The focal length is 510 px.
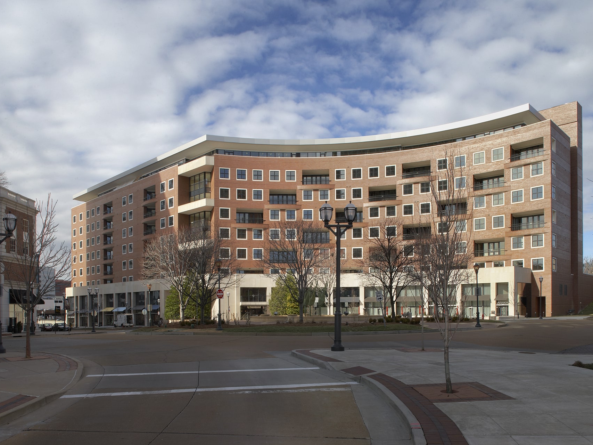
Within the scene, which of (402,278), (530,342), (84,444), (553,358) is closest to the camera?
(84,444)

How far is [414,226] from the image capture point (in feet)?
225

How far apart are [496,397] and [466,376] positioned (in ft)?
8.42

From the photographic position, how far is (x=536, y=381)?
33.3 feet

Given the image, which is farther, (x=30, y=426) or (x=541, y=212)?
(x=541, y=212)

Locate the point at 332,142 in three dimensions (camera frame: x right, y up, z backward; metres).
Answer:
(5.51, 12.33, -78.45)

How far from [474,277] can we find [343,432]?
57386 mm

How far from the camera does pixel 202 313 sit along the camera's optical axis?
4136 centimetres

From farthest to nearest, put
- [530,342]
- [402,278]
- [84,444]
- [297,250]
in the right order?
[402,278]
[297,250]
[530,342]
[84,444]

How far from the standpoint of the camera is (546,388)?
9386mm

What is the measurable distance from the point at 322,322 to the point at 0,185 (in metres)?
51.6

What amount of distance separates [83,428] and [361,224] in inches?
2690

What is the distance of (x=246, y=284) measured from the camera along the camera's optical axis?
234 ft

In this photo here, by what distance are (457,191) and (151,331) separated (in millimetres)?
34650

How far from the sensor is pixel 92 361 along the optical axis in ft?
58.8

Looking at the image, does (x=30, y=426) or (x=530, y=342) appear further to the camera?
(x=530, y=342)

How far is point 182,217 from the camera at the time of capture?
255ft

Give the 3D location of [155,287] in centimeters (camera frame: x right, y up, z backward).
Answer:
(-2087, -964, -7533)

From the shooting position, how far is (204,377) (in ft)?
43.8

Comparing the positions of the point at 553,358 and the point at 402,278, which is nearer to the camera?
the point at 553,358

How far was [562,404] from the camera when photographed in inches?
318

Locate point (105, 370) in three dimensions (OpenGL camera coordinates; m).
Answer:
(-5.76, -4.44, -15.32)

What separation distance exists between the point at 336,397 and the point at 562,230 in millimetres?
65813
